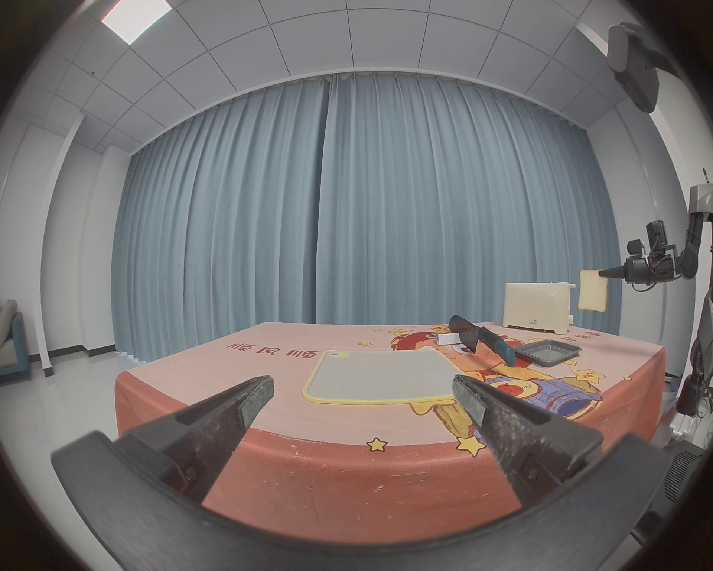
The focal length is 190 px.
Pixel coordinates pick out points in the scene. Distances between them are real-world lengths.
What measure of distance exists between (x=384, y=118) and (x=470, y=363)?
66.02 inches

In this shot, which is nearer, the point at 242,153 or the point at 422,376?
the point at 422,376

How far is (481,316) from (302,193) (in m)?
1.487

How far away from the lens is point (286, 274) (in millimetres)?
1210

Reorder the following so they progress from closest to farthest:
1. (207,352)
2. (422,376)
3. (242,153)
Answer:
(422,376), (207,352), (242,153)

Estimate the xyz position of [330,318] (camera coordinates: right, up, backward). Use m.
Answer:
(-0.170, -0.221, -1.198)

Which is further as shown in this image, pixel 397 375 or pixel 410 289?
pixel 410 289

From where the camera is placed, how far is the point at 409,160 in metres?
1.160

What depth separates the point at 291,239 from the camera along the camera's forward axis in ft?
3.971

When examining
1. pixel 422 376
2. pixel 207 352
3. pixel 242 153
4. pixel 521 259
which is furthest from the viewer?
pixel 242 153

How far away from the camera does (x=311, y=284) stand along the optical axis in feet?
3.960

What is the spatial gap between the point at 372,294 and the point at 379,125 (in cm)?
125.1

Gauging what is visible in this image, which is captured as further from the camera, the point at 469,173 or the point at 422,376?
the point at 469,173

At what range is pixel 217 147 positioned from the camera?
1.295m

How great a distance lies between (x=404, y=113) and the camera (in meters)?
1.176

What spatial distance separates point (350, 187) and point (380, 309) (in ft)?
2.665

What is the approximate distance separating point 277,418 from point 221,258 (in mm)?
1494

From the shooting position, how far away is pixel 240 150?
4.187 ft

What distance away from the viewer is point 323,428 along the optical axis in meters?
0.174

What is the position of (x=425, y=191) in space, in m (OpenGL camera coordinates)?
(0.456, 0.612, -1.169)

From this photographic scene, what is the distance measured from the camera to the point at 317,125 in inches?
47.76

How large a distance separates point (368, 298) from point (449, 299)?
1.692 feet

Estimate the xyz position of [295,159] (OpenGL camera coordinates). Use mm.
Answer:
(-454, 912, -1226)
